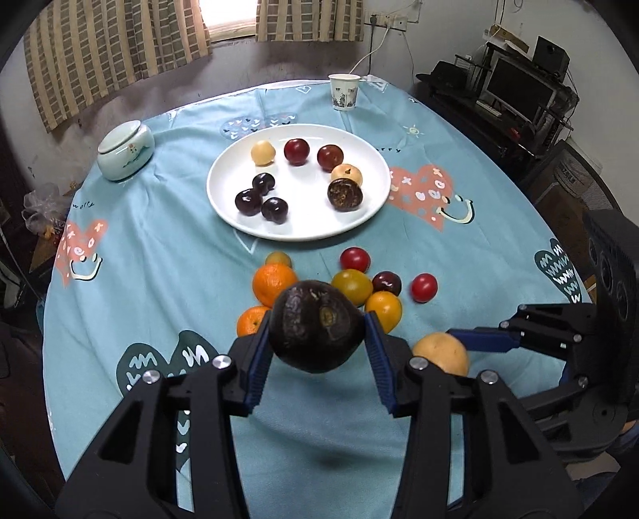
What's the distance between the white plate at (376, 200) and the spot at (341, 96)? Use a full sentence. The spot at (341, 96) lies at a distance from the white plate at (376, 200) of about 12.8 in.
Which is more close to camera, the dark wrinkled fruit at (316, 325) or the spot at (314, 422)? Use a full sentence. Between the dark wrinkled fruit at (316, 325) and the spot at (314, 422), the one more in the foreground is the dark wrinkled fruit at (316, 325).
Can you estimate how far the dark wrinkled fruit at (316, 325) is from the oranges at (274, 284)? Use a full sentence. The actual distance between the oranges at (274, 284) and the dark wrinkled fruit at (316, 325) is close to 5.0 in.
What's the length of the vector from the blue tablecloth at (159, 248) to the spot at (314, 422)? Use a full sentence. From the blue tablecloth at (159, 248) to the spot at (314, 422) it is 10.8 in.
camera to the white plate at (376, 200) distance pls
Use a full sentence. The z-distance from the camera to the white plate at (376, 200) is 12.0 in.
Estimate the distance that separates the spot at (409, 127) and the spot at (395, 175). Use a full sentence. The vector from the spot at (409, 127) to the spot at (395, 175) has a length of 7.1 in.
